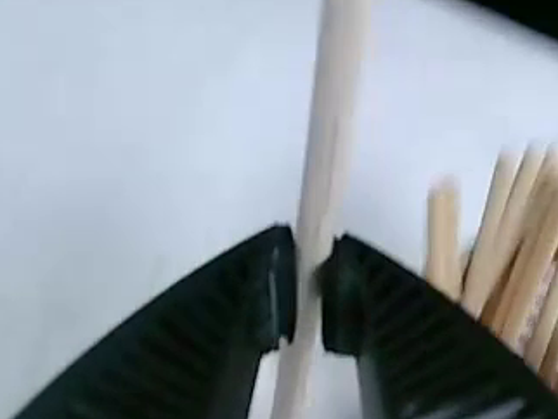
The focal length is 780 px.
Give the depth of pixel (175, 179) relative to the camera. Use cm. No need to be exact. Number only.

45

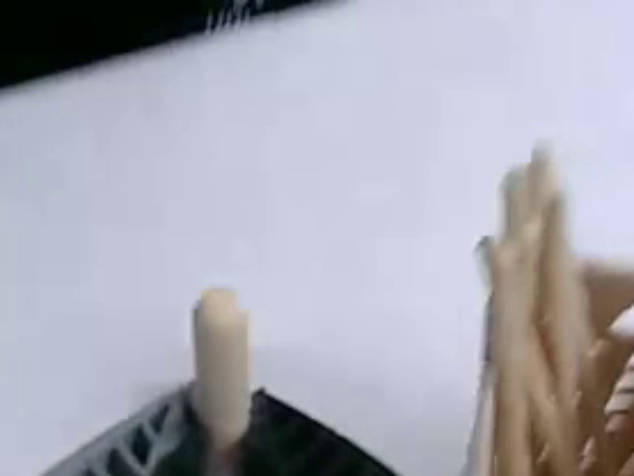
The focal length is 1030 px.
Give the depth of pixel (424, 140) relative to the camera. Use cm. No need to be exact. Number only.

45

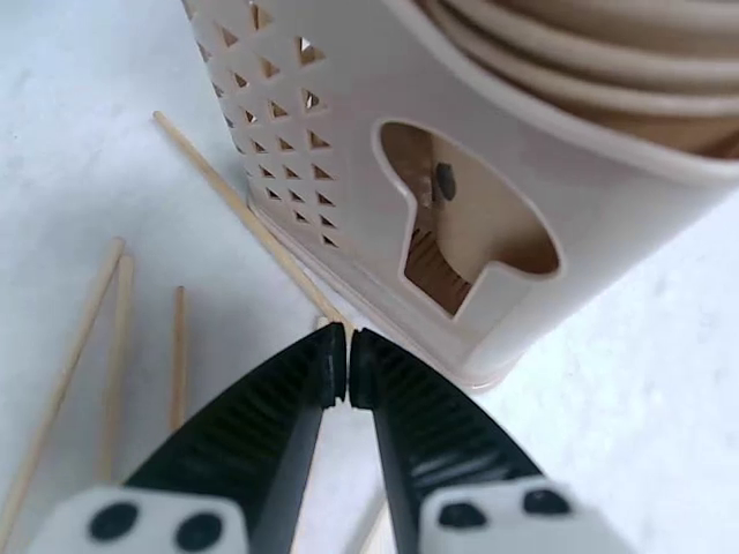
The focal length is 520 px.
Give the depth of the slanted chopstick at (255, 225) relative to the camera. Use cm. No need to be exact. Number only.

23

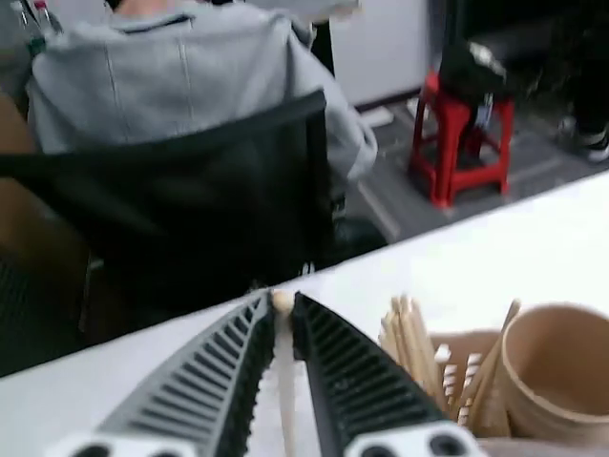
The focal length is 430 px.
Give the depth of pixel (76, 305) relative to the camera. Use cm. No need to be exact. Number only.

127

